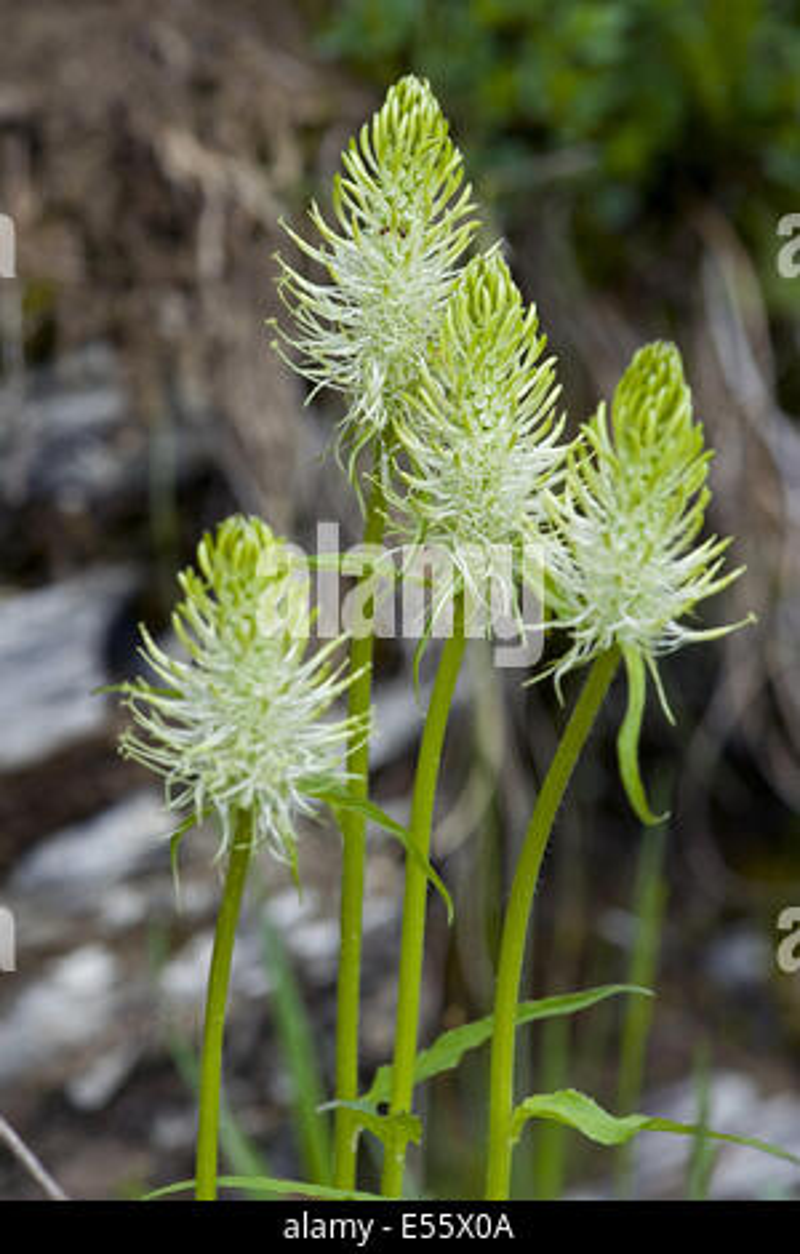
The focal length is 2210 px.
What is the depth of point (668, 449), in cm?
27.7
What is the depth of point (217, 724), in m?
0.292
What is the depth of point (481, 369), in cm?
28.7
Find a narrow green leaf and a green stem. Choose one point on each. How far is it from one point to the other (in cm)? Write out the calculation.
Narrow green leaf: pixel (484, 1031), depth: about 31.3 cm
Green stem: pixel (356, 873), depth: about 30.8 cm
Gap across the image: about 2.9 cm
Depth gap = 31.3 - 30.8 = 0.5 cm
Total distance = sqrt(gap across the image^2 + depth gap^2) = sqrt(2.9^2 + 0.5^2) = 2.9 cm
